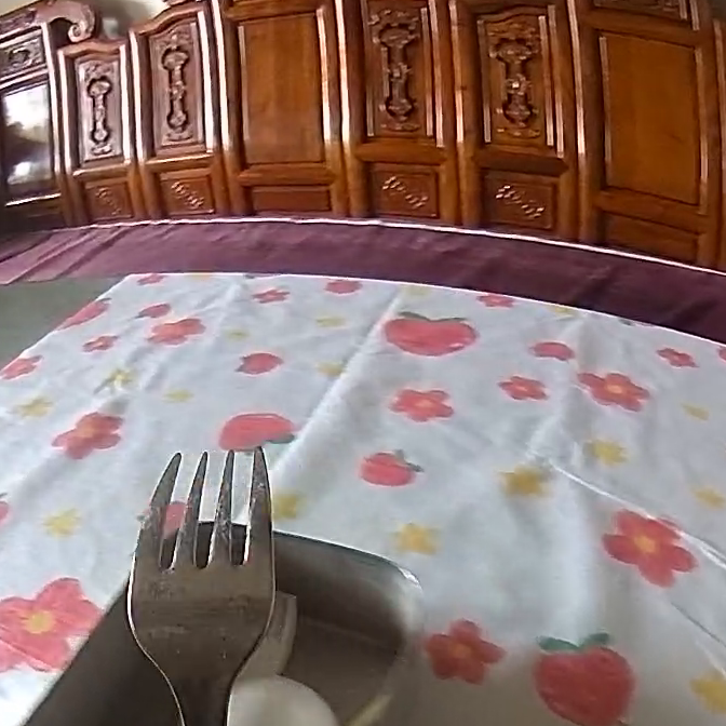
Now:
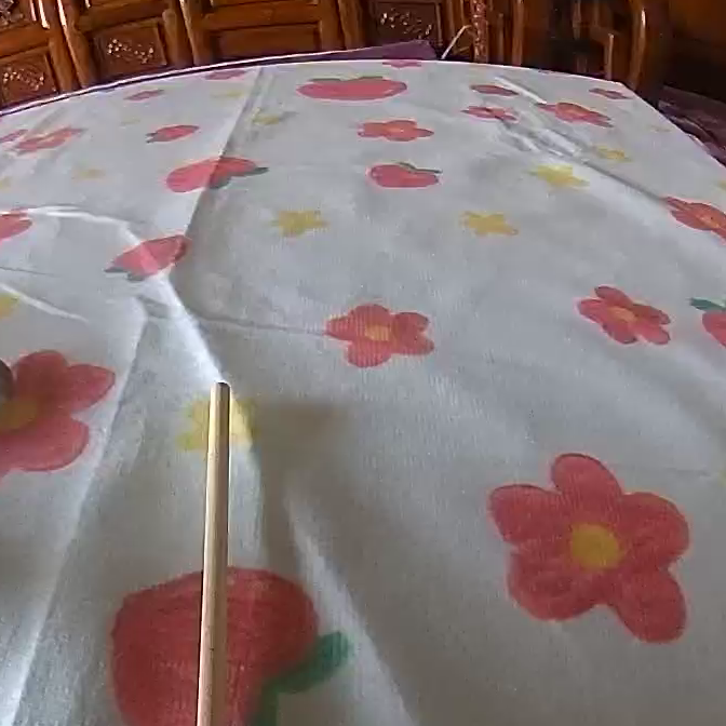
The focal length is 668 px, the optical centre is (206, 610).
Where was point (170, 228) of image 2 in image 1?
out of view
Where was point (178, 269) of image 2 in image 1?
out of view
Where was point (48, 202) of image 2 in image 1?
[694, 529]
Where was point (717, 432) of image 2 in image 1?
out of view
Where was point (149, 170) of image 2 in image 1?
out of view
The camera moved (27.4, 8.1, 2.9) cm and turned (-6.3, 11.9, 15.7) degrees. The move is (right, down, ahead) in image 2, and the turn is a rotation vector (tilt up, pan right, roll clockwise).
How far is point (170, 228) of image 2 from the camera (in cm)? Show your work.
Same point in image 1: out of view, so can't triangulate
Depth by eye ~ 26.2 cm
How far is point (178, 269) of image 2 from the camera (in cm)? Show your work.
Same point in image 1: out of view, so can't triangulate
Depth by eye ~ 23.9 cm
